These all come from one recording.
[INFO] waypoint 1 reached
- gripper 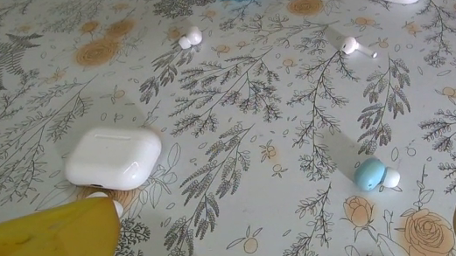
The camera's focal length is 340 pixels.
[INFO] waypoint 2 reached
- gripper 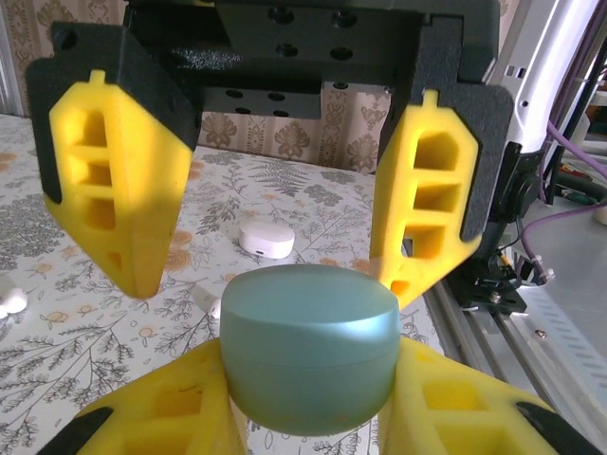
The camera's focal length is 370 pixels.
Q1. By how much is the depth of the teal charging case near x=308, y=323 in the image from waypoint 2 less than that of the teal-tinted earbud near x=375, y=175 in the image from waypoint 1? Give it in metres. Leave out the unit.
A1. 0.139

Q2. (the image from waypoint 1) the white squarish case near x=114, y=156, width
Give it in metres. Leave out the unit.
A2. 0.059

